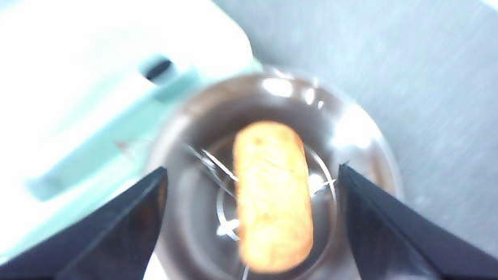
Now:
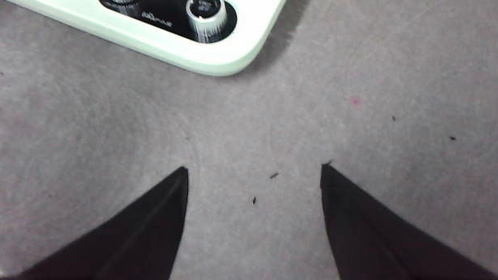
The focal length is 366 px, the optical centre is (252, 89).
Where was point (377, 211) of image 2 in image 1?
on the gripper
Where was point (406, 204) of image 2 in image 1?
out of view
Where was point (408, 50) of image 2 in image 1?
out of view
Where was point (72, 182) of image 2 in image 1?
out of view
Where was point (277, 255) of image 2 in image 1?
out of view
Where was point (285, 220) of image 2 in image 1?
out of view
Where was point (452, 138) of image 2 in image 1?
out of view
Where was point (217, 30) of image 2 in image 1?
out of view
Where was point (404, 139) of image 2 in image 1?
out of view
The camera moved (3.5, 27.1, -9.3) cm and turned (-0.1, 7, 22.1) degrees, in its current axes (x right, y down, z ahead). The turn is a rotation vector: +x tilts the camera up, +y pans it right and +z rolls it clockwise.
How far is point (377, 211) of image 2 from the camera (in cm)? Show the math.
Match in image 1: it moves with the camera, so can't triangulate
Depth ≈ 8.9 cm
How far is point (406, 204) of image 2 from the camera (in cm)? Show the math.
Match in image 1: out of view, so can't triangulate
Depth ≈ 30.6 cm
